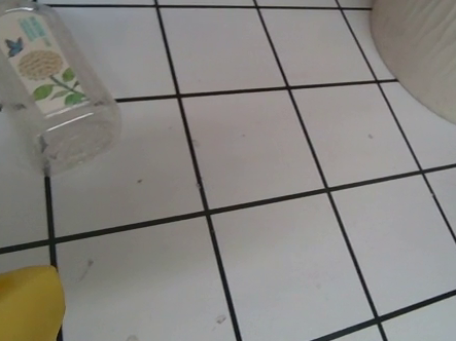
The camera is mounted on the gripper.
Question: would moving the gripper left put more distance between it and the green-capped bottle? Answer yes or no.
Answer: No

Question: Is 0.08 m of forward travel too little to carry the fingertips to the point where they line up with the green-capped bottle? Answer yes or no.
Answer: Yes

